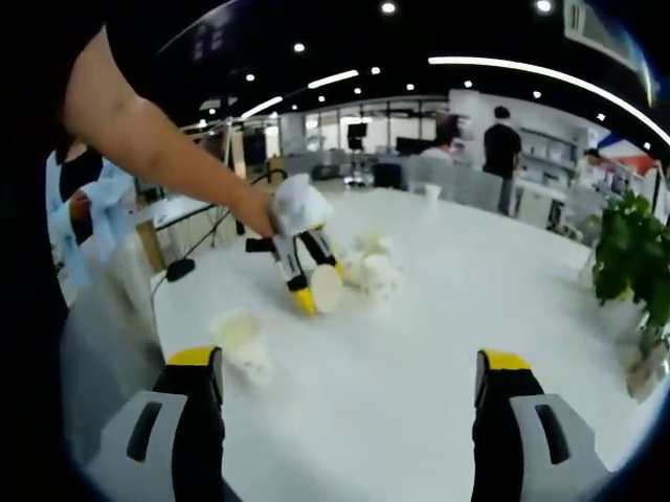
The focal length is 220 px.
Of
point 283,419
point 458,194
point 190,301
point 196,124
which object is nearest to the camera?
point 283,419

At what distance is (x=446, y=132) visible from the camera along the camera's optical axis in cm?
236.5

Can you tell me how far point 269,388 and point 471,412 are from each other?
26.3 centimetres

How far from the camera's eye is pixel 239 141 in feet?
17.28

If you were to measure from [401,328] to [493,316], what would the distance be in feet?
0.60

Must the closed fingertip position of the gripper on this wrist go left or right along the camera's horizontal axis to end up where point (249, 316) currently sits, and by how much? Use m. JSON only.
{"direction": "left", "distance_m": 0.132}

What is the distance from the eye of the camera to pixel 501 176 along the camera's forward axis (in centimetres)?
183.7

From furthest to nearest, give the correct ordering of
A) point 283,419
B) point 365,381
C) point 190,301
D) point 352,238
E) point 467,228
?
point 467,228 → point 352,238 → point 190,301 → point 365,381 → point 283,419

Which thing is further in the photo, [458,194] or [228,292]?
[458,194]

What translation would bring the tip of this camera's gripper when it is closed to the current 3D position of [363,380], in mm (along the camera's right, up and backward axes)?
(11, -110, -128)

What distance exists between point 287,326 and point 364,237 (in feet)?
0.76

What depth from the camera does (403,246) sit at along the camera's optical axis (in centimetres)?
58.6

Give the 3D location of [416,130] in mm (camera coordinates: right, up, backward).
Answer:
(1791, 3189, -4890)

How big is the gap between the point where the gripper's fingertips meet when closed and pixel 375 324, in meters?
0.23

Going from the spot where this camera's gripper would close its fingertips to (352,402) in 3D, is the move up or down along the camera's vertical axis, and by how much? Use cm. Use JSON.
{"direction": "down", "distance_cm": 12.6}

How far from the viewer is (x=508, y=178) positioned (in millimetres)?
1798

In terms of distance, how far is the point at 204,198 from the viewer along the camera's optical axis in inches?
10.33

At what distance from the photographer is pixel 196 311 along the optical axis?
0.37m

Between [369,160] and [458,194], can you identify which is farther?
[369,160]

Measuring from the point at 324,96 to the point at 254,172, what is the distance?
3015 millimetres

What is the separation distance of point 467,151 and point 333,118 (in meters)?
4.46

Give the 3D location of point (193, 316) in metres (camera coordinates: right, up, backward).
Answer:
(-0.307, -0.126, -0.352)

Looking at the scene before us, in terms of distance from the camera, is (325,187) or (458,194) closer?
(458,194)

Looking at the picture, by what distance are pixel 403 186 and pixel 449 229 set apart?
3.82 meters

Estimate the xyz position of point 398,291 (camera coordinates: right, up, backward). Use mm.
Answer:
(100, -73, -419)

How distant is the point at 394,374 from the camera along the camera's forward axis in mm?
260

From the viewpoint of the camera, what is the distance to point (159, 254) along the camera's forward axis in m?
1.43
